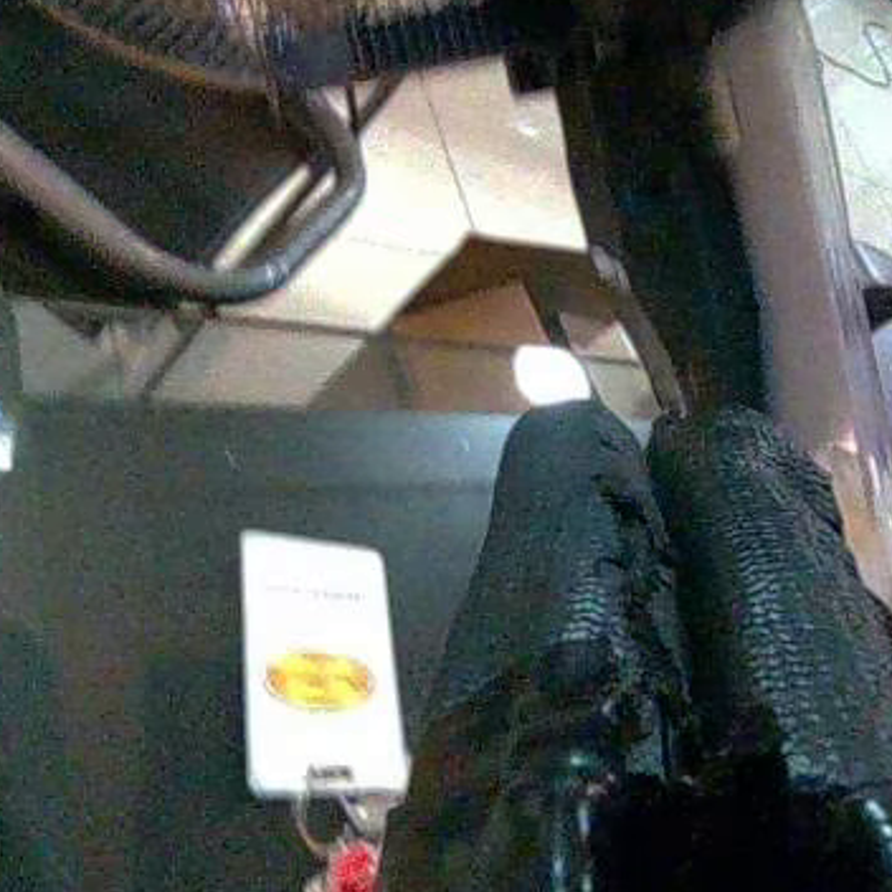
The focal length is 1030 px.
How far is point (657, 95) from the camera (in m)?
0.152
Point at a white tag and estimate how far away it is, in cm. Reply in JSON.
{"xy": [320, 660], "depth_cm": 30.9}
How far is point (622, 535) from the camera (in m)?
0.069
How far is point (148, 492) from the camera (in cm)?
31.6
